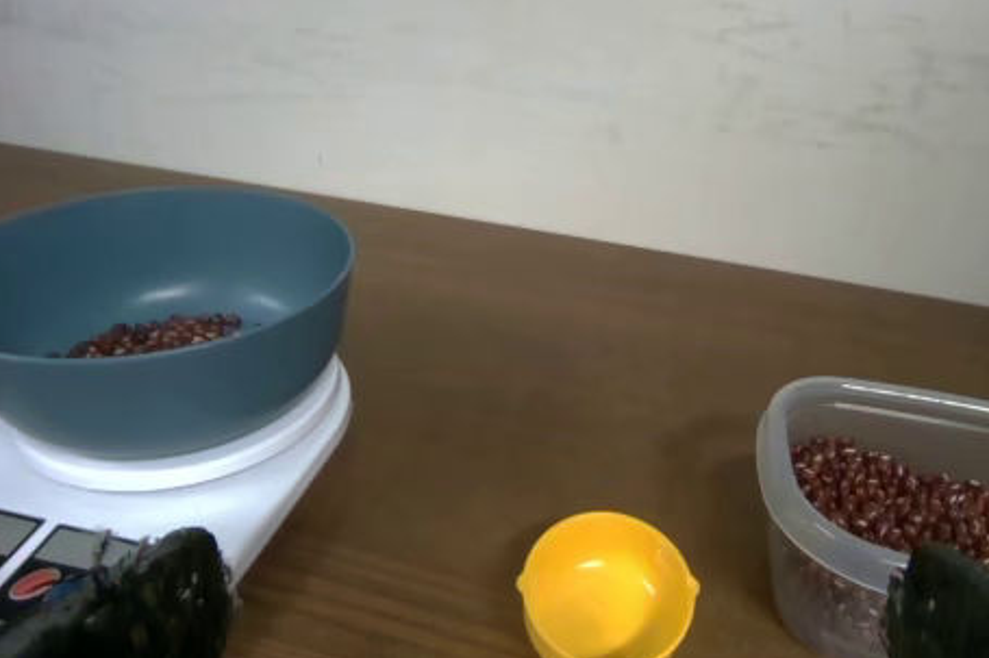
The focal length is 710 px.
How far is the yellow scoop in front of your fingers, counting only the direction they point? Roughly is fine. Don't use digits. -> Fifteen centimetres
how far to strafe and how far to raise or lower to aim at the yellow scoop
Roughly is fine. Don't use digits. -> Two centimetres to the right, then sixteen centimetres down
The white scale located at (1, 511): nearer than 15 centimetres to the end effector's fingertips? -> No
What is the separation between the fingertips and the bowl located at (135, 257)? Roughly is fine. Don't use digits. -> Thirty-six centimetres
